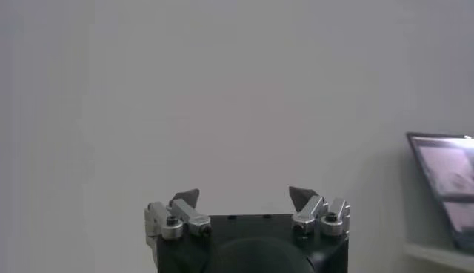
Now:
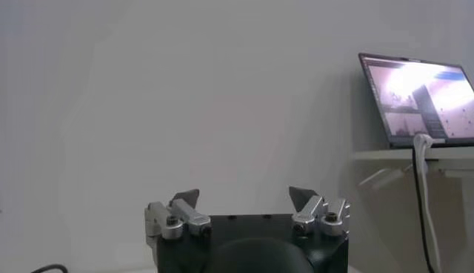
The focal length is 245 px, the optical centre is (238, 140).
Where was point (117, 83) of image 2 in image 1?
[167, 164]
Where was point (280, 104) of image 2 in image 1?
[321, 185]
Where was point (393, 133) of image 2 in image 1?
[457, 228]
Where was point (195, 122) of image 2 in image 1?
[234, 202]
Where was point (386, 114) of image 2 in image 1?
[446, 204]
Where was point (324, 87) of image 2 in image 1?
[369, 167]
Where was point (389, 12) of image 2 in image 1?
[441, 87]
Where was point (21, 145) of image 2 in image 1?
[83, 218]
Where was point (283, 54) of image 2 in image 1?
[324, 135]
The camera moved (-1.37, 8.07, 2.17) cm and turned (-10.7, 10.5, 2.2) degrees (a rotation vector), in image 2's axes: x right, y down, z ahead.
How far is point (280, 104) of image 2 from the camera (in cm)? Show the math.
Same point in image 1: (321, 185)
Lens distortion: small
Without the rotation = (321, 185) rotated by (10.7, -10.5, -2.2) degrees = (273, 136)
Disparity in y = 136 - 104 = 32 px
Pixels from centre = 136 - 140 = -4 px
Depth = (focal length * move down - pixels from centre * move ahead) / disparity = (245 * 8.07 - (-4) * 2.17) / 32 = (1977.15 - (-8.68)) / 32 = 1985.83 / 32 = 62.1 cm
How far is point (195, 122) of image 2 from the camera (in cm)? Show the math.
Same point in image 1: (234, 202)
Lens distortion: small
Without the rotation = (234, 202) rotated by (10.7, -10.5, -2.2) degrees = (191, 157)
Disparity in y = 157 - 122 = 35 px
Pixels from centre = 157 - 140 = 17 px
Depth = (focal length * move down - pixels from centre * move ahead) / disparity = (245 * 8.07 - 17 * 2.17) / 35 = (1977.15 - 36.89) / 35 = 1940.26 / 35 = 55.4 cm
